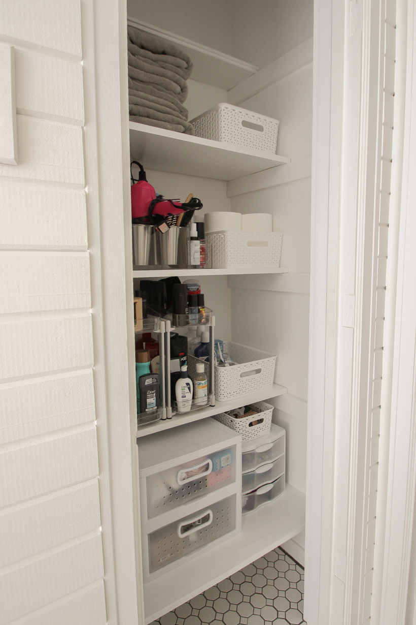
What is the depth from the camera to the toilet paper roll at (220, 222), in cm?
112.7
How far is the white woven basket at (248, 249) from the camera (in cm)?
113.0
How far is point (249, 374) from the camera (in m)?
1.180
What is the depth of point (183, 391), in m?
1.023
